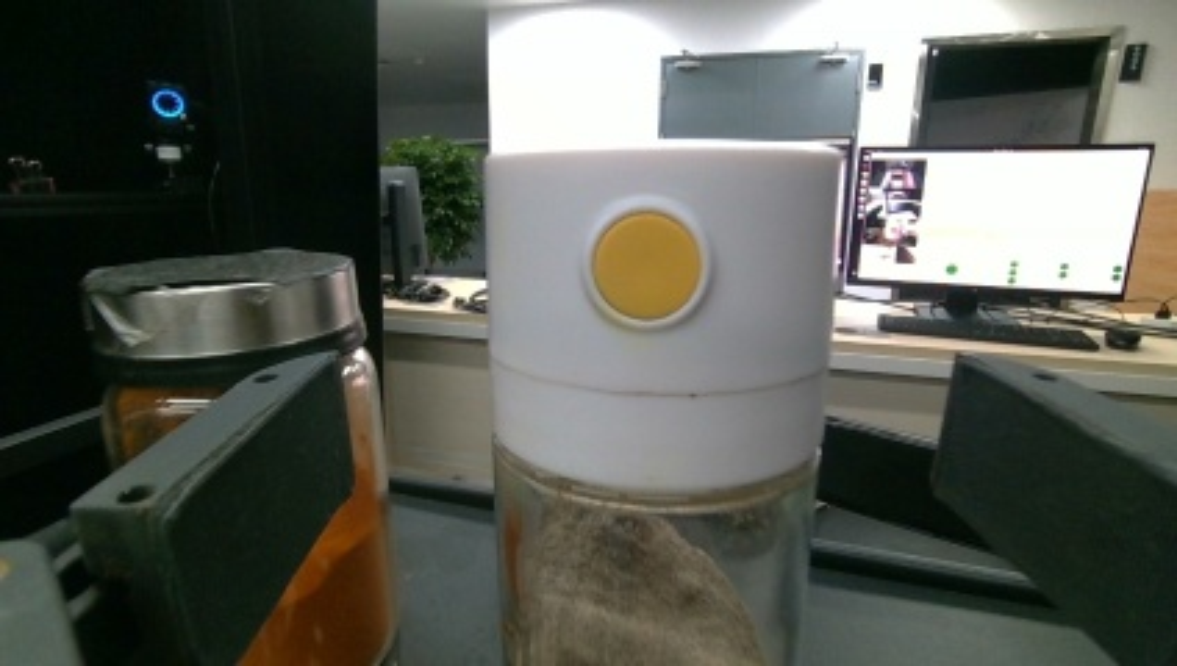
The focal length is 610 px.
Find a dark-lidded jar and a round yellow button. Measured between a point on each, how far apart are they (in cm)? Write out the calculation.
Dark-lidded jar: at (198, 320), depth ≈ 12.8 cm
Round yellow button: at (648, 256), depth ≈ 8.7 cm
Offset across the image ≈ 9.2 cm
Depth offset = 12.8 - 8.7 = 4.1 cm
Straight-line distance = √(offset across the image² + depth offset²) = √(9.2² + 4.1²) = 10.1 cm
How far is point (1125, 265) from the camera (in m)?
1.422
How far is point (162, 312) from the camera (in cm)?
12.6
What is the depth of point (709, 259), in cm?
8.7
